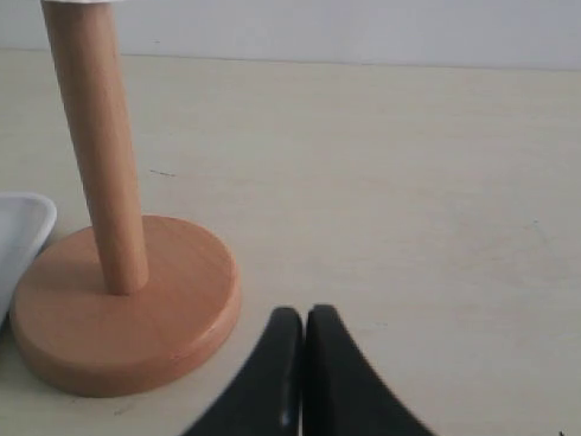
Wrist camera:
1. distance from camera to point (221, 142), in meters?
0.519
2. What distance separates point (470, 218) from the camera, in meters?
0.433
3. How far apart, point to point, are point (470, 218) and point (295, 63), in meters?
0.316
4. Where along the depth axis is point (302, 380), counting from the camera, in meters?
0.097
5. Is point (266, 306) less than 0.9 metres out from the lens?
Yes.
